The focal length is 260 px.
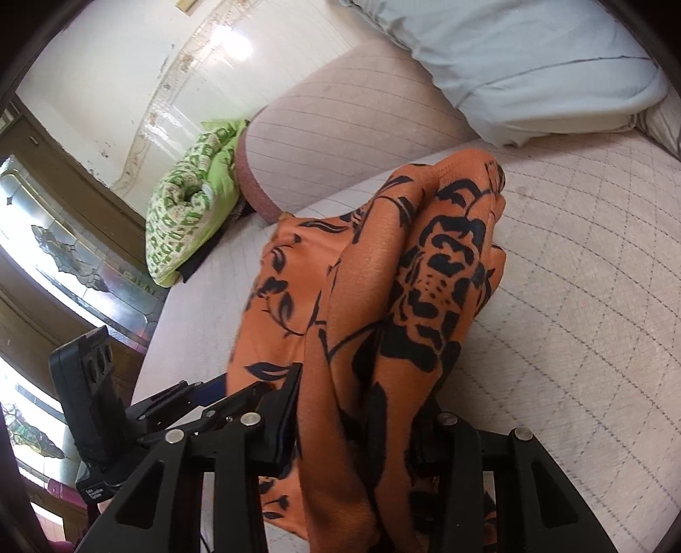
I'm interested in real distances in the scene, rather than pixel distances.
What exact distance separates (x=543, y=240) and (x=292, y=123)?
438 mm

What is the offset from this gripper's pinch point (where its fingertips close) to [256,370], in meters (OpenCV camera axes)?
(-0.067, 0.016, 0.052)

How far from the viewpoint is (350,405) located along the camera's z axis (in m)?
0.071

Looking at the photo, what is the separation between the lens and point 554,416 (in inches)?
4.24

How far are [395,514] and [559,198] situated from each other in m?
0.266

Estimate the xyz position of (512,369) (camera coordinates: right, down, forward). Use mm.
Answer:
(109, 46, 142)

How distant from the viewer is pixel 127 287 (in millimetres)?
931

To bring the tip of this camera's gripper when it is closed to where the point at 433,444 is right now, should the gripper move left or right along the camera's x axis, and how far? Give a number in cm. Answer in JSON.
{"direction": "right", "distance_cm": 2.6}

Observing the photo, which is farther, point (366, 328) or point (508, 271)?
point (508, 271)

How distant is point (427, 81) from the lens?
26.5 centimetres

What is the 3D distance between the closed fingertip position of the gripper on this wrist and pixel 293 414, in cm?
5.4

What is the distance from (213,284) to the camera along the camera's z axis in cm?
54.5

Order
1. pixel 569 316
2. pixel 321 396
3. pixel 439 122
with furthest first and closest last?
pixel 439 122 → pixel 569 316 → pixel 321 396

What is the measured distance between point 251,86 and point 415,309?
0.835m

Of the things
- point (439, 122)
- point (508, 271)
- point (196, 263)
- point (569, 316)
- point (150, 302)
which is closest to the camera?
point (569, 316)

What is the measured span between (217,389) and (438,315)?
7.54 inches

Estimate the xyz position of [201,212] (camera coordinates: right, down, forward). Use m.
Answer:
(-0.296, -0.178, 0.461)

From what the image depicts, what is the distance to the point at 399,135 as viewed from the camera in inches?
13.68

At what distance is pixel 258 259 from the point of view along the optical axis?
471 millimetres

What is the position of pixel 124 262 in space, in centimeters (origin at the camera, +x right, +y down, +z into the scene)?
(-107.2, -17.8, 92.8)

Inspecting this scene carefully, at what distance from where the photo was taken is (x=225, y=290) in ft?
1.600

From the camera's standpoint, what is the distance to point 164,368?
0.507 metres

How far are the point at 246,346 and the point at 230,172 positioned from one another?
50.8cm

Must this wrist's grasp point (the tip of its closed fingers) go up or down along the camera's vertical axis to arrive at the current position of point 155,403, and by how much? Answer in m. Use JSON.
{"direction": "down", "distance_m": 0.050}

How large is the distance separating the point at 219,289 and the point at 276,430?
504mm

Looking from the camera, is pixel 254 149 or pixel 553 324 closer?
pixel 553 324

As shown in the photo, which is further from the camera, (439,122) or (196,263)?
(196,263)
